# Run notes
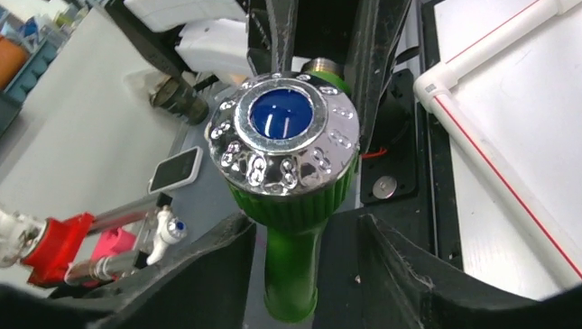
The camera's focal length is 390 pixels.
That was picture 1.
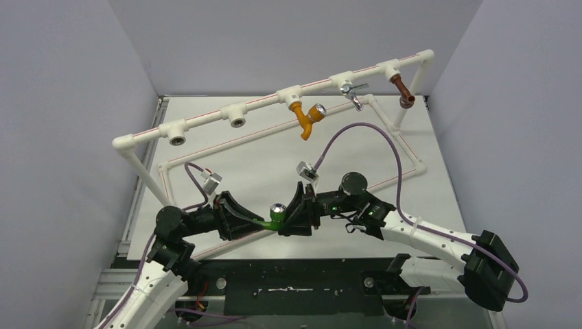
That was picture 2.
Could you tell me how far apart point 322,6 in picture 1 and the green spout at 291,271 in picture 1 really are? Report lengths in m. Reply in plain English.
The 3D distance between point 322,6 in picture 1 and the green spout at 291,271 in picture 1 comes to 0.115 m.
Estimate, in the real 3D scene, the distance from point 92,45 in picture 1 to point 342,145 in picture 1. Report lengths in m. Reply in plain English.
Between point 92,45 in picture 1 and point 342,145 in picture 1, the distance is 2.911 m.
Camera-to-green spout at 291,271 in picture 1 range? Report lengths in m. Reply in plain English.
The depth of the green spout at 291,271 in picture 1 is 0.120 m.
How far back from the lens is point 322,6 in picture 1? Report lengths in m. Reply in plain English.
The distance between the lens and point 322,6 in picture 1 is 0.170 m.
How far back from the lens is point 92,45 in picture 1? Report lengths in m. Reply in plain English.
Looking through the camera, point 92,45 in picture 1 is about 2.589 m away.
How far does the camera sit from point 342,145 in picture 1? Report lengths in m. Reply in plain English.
Relative to the camera, point 342,145 in picture 1 sits at a depth of 0.096 m.
